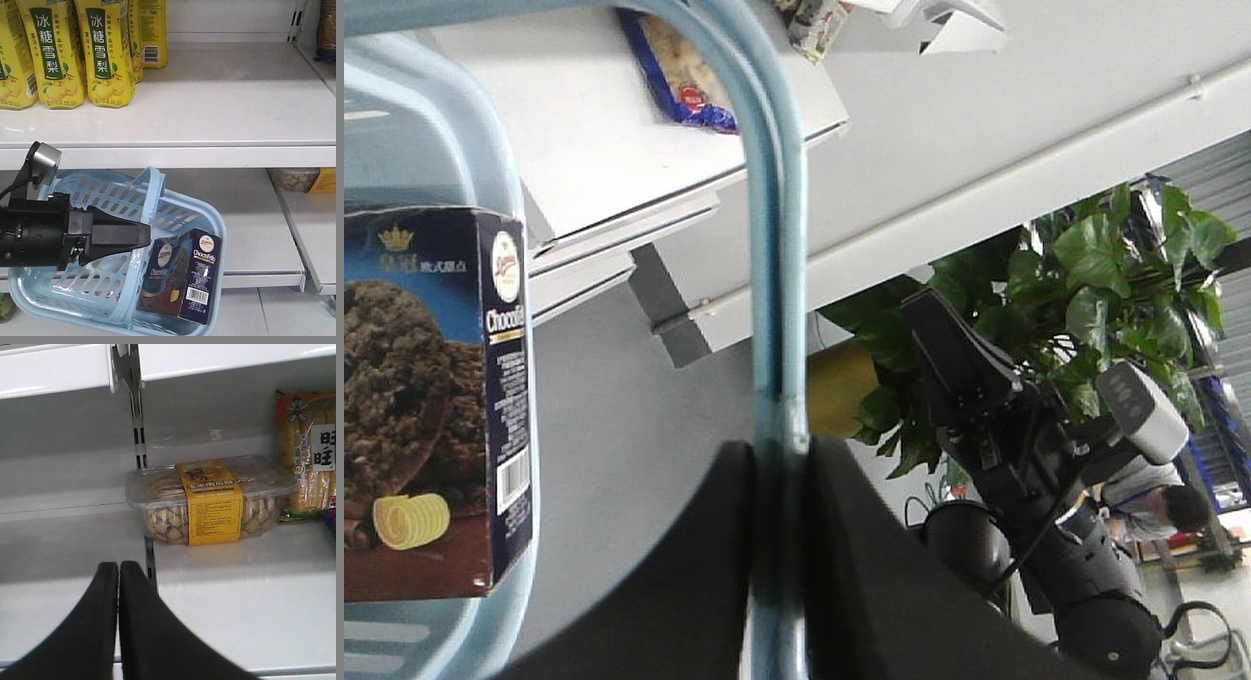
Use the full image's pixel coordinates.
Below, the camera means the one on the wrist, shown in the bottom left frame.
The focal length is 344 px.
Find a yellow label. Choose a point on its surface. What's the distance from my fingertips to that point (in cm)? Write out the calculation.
Where the fingertips would meet: at (118, 588), depth: about 12.0 cm
Yellow label: at (211, 502), depth: about 47.4 cm
Forward = object depth - fingertip depth = 47.4 - 12.0 = 35.4 cm
Right of the fingertips: about 12.8 cm
Down from the fingertips: about -3.0 cm
Straight-line distance = sqrt(forward^2 + right^2 + down^2) = sqrt(35.4^2 + 12.8^2 + (-3.0)^2) = 37.8 cm
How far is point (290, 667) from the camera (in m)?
0.326
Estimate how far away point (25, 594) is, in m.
0.482
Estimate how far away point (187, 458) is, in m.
0.617
